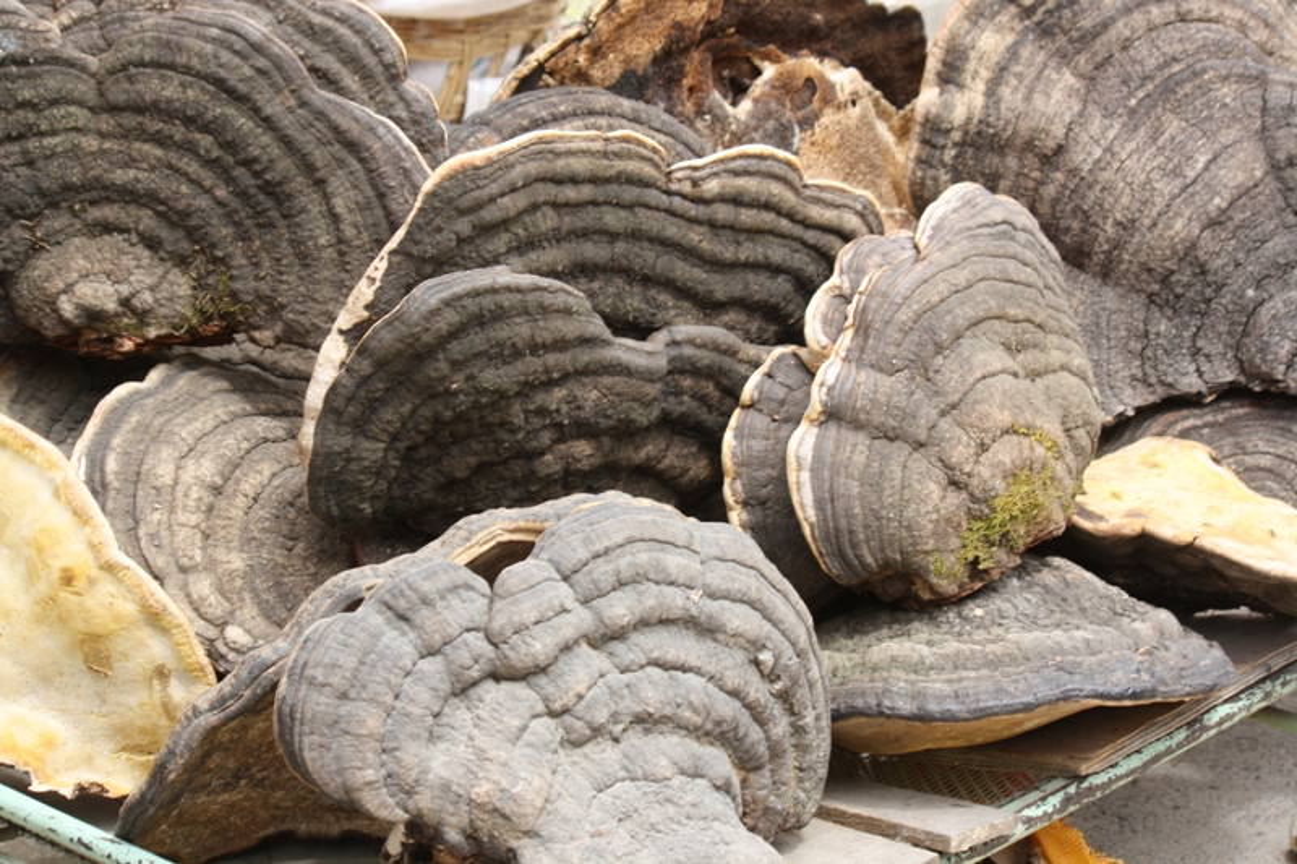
Please estimate how far the dark brown fungus fragment at column 618, row 234 lies from the gray ridged fungus at column 573, row 699.
(a) 14.5 in (b) 9.3 in
Answer: b
So how far is the small fungus piece at column 517, row 407 from the spot at pixel column 1281, row 329?
(a) 16.7 in (b) 9.4 in (c) 5.3 in (d) 3.0 in
Answer: a
Out of the gray ridged fungus at column 573, row 699 and the dark brown fungus fragment at column 618, row 234, which is closer in?
(a) the dark brown fungus fragment (b) the gray ridged fungus
Answer: b
What's the length of the vector from the spot at pixel column 34, row 2 to the spot at pixel column 432, row 307?
(a) 9.4 in (b) 6.5 in
Answer: a
